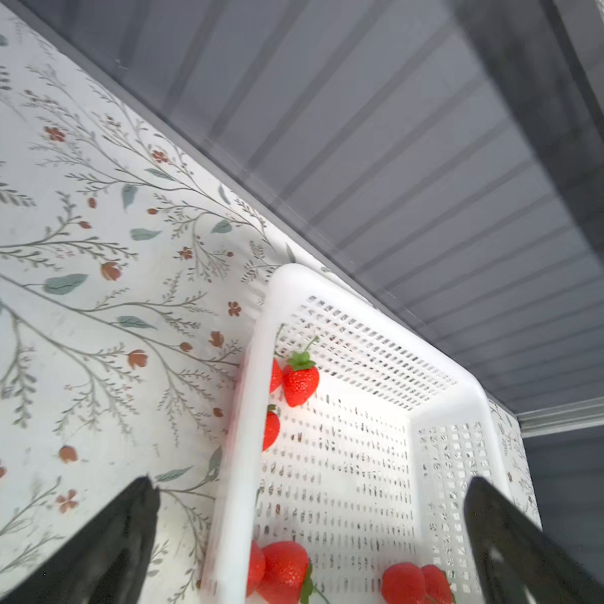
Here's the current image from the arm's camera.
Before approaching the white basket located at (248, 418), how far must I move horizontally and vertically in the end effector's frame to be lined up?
Go 36mm to the left and 62mm down.
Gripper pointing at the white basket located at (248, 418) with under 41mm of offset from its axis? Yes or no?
No.
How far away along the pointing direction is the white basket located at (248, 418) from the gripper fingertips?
89mm from the fingertips.
